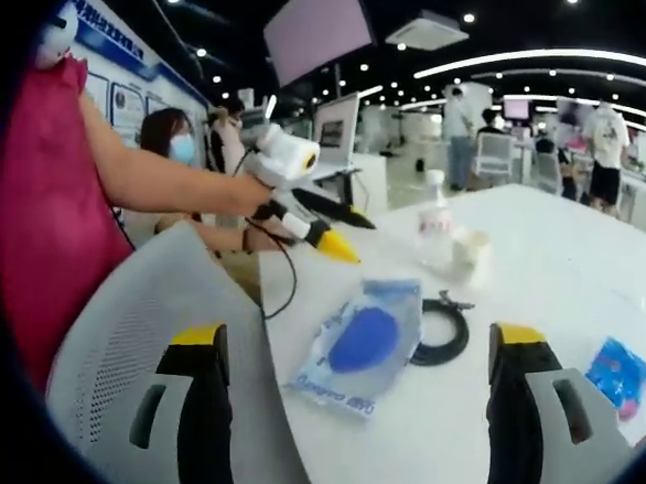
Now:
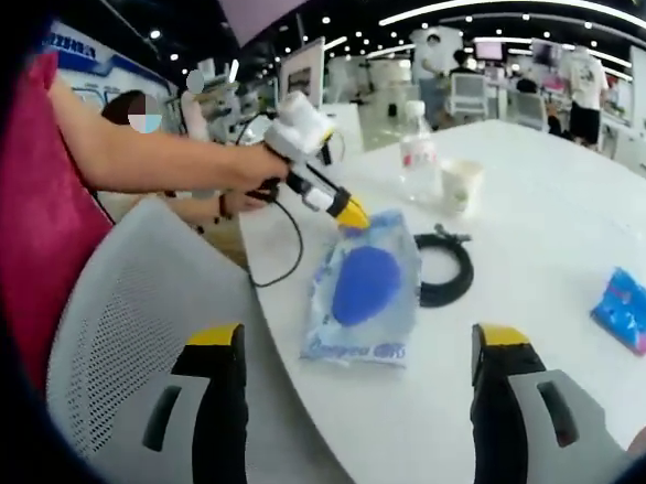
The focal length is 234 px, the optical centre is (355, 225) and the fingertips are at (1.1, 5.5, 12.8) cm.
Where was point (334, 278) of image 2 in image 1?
[341, 328]
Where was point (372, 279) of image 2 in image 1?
[373, 336]
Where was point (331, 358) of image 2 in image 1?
[310, 394]
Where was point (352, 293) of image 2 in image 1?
[352, 345]
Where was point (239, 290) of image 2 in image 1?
[251, 322]
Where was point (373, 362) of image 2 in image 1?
[345, 409]
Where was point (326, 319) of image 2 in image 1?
[321, 361]
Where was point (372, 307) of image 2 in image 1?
[366, 361]
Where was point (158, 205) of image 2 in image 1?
[186, 228]
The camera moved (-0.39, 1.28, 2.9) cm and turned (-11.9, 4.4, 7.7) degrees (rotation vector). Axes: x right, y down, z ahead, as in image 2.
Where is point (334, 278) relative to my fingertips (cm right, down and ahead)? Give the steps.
Match in image 1: (341, 328)
Lens distortion: small
Without the rotation = (341, 328) rotated by (11.9, -4.4, -7.7) degrees = (334, 277)
Shift in y = 277 - 278 = -1 px, too small to triangulate
Depth ~ 28.2 cm
Right of the camera = (x - centre x) * depth / focal length = (334 - 355) * 28.2 / 234 = -2.5 cm
Down from the camera = (y - centre y) * depth / focal length = (278 - 225) * 28.2 / 234 = 6.4 cm
From the fingertips = (right, down, depth) - fingertips = (-2.5, 6.4, 28.2) - (1.1, 5.5, 12.8) = (-3.6, 0.9, 15.4) cm
Would the fingertips close on that exact spot? no
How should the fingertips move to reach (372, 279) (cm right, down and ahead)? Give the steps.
Match in image 1: (373, 336)
Lens distortion: small
Without the rotation = (373, 336) rotated by (11.9, -4.4, -7.7) degrees = (365, 279)
Shift in x = 365 - 372 = -7 px, too small to triangulate
Depth ~ 26.0 cm
Right of the camera = (x - centre x) * depth / focal length = (372 - 355) * 26.0 / 234 = 1.9 cm
Down from the camera = (y - centre y) * depth / focal length = (279 - 225) * 26.0 / 234 = 6.0 cm
From the fingertips = (right, down, depth) - fingertips = (1.9, 6.0, 26.0) - (1.1, 5.5, 12.8) = (0.8, 0.5, 13.2) cm
Would the fingertips close on that exact spot? no
